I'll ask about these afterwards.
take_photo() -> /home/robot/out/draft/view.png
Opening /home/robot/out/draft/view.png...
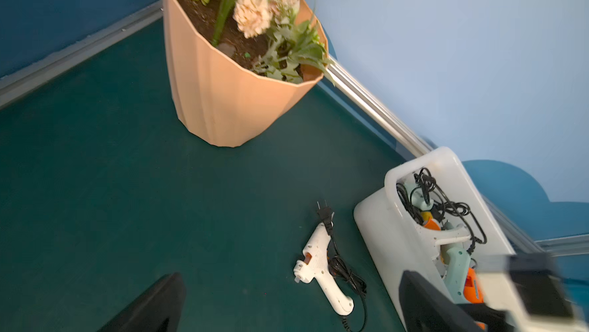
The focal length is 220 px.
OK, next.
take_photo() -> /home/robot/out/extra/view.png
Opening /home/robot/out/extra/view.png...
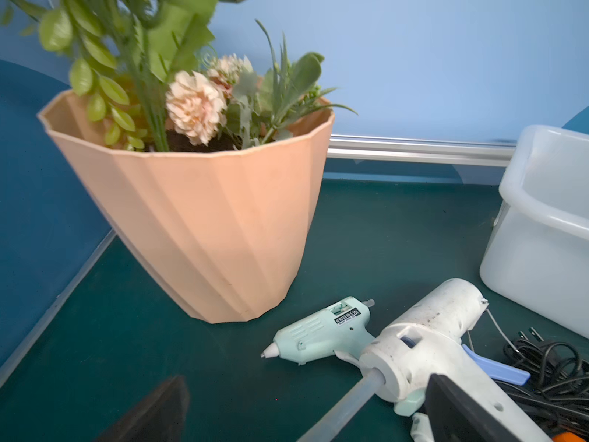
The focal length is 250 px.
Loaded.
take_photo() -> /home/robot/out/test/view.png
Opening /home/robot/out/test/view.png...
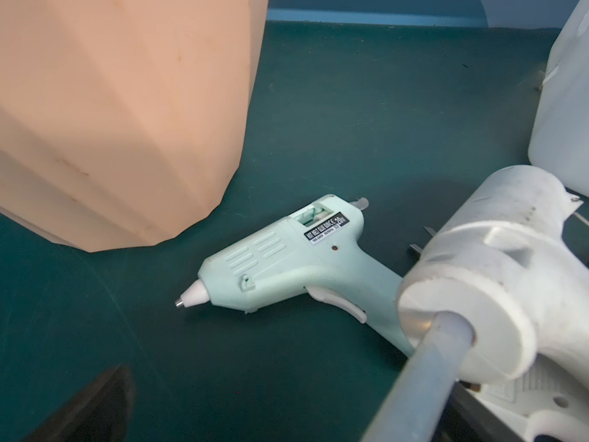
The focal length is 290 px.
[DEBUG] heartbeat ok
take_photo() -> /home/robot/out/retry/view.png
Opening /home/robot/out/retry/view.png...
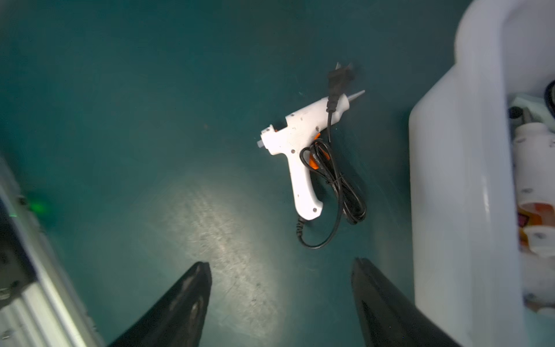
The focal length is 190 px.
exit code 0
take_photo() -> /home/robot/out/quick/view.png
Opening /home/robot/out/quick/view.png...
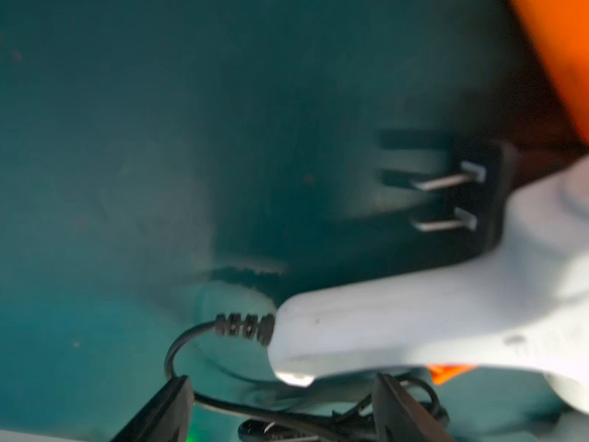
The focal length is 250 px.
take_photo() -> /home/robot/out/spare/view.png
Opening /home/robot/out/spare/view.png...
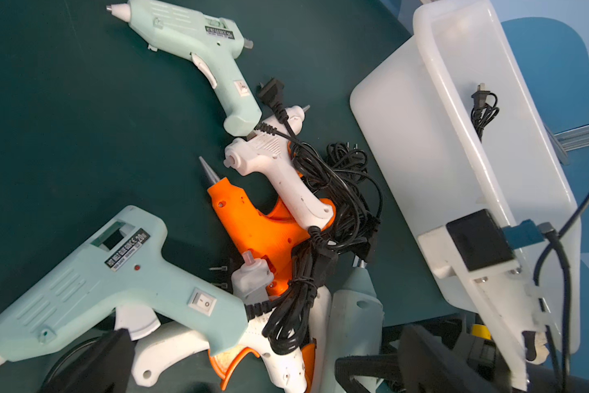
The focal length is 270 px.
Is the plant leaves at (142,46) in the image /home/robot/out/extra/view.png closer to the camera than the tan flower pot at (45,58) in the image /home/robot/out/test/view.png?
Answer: no
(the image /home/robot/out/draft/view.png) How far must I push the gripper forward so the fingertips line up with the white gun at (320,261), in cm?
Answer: 16.8
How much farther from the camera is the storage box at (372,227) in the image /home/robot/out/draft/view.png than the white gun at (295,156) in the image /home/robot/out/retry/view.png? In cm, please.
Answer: 17.7
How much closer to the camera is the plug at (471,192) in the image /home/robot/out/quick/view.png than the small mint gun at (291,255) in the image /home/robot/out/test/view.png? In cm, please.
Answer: 8.0
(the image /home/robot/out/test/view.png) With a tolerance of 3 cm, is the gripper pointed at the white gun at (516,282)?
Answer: no
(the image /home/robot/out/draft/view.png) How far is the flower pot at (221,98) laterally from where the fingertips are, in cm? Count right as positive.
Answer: -7.6
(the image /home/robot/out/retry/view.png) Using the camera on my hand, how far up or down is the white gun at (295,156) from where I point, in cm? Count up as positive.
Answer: 0.1
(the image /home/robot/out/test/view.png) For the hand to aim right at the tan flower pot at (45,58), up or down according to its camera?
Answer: up
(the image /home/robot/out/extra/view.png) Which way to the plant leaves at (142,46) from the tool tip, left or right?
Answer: left
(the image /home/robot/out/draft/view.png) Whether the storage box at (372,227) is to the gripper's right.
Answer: yes
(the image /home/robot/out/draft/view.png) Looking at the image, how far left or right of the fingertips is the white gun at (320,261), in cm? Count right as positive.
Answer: 4.1
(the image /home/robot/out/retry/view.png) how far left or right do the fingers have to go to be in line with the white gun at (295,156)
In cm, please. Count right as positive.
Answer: 1.8
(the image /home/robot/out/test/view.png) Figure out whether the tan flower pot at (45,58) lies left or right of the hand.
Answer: left
